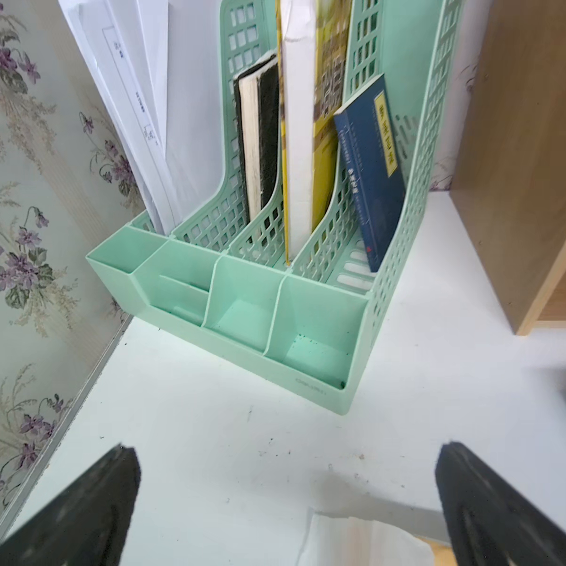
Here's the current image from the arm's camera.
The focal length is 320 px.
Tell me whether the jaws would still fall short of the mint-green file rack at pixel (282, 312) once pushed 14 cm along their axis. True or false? true
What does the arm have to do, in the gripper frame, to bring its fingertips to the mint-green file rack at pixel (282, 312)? left 0.6 cm, down 8.1 cm and forward 20.3 cm
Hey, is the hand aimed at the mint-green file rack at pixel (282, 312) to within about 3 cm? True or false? false
